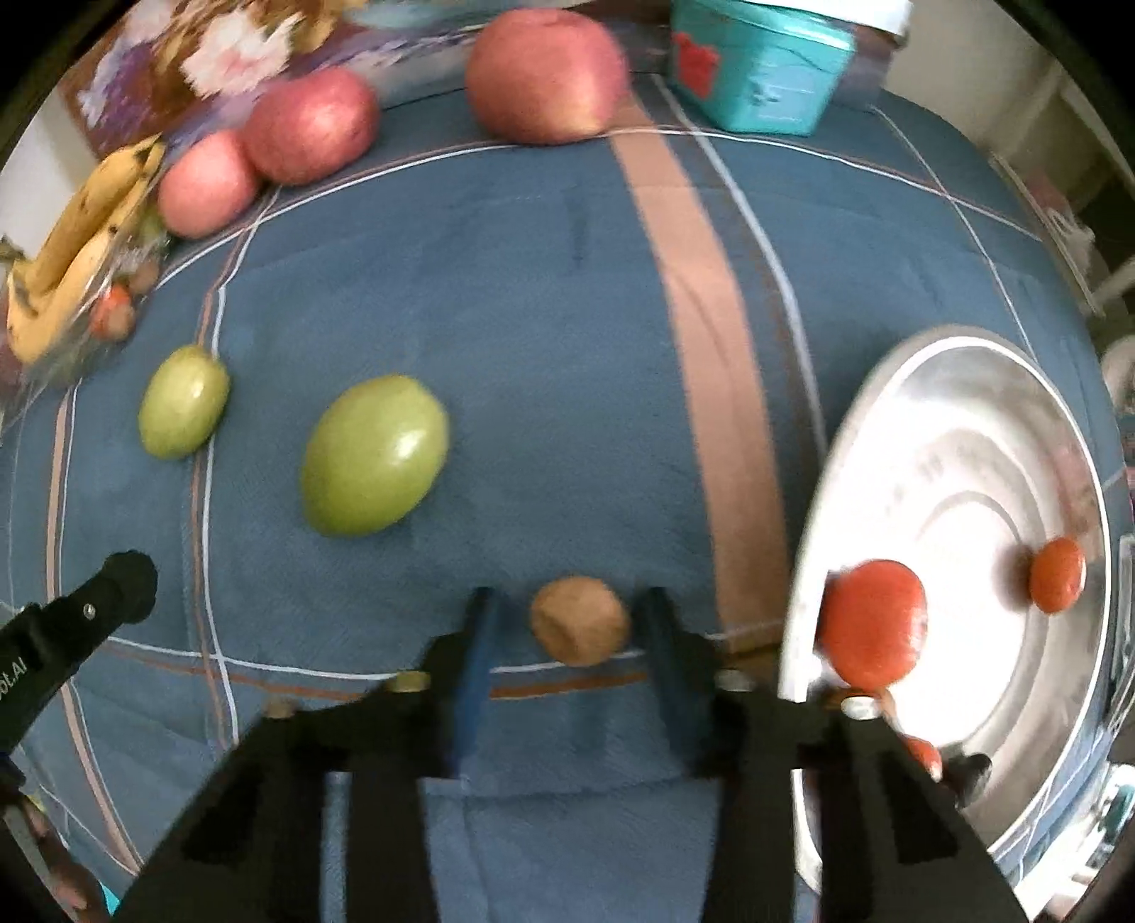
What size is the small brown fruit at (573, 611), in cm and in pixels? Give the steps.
Real size ≈ 2.6 cm
Edge pixels: (553, 581), (606, 660)
Apparent size = √((606 - 553)² + (660 - 581)²) = 95 px
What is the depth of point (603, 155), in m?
0.155
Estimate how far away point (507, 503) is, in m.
0.132
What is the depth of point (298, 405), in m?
0.141
